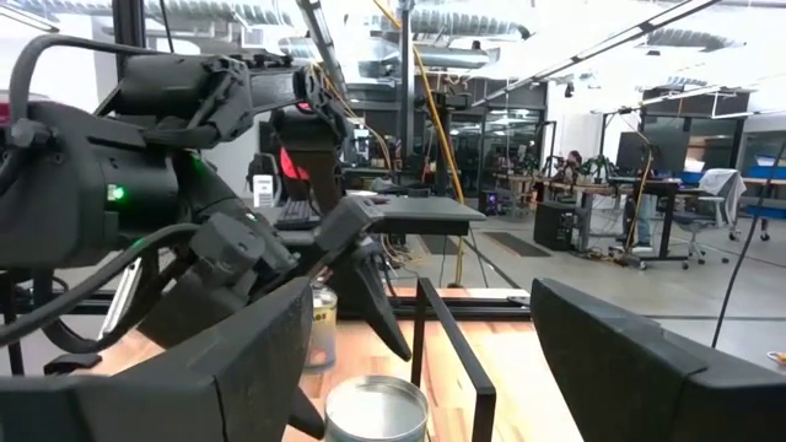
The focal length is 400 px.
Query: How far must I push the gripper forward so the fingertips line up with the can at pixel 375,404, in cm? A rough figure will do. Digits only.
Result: 11
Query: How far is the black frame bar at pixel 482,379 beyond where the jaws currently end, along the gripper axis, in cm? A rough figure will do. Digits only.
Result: 8
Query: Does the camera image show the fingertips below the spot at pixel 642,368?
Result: no
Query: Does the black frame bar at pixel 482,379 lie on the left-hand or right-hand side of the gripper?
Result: right
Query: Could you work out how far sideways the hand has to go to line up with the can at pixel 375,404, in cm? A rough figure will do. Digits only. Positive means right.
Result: -2
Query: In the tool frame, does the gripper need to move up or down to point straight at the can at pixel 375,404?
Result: down
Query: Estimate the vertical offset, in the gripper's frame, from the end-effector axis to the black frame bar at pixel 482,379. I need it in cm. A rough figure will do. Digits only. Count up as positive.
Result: -10
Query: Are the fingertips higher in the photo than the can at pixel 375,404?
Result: yes
